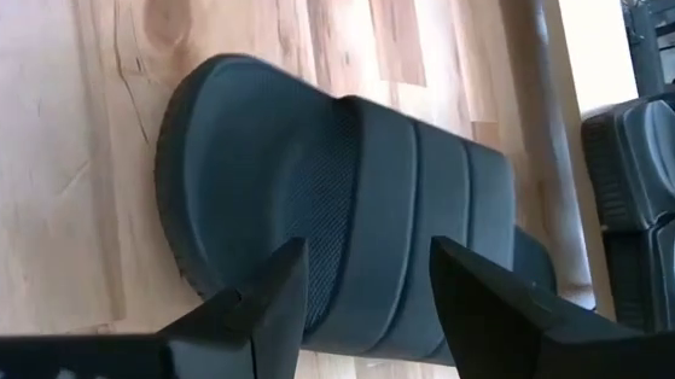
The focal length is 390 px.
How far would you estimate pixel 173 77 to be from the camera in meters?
0.137

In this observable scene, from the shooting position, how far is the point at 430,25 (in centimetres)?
24.9

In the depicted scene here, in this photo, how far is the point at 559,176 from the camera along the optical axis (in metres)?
0.358

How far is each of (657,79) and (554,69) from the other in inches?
108.33

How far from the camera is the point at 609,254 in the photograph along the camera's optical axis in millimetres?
271

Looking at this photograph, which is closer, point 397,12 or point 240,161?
point 240,161

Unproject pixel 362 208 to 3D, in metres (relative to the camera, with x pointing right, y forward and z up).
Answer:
(0.008, 0.126, -0.006)

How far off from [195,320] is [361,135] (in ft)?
0.271

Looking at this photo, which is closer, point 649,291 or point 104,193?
point 104,193

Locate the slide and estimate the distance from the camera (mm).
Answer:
(354, 251), 123 mm

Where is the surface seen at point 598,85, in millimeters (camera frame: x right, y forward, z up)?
(216, 320, 87)

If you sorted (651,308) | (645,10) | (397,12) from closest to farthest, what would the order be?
(397,12)
(651,308)
(645,10)

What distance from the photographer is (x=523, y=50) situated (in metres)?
0.337

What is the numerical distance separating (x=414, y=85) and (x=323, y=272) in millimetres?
148

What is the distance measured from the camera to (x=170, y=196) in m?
0.115

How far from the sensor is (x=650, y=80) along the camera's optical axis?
7.708 feet

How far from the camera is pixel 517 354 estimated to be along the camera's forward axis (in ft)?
0.212

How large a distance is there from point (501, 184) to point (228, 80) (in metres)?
0.106
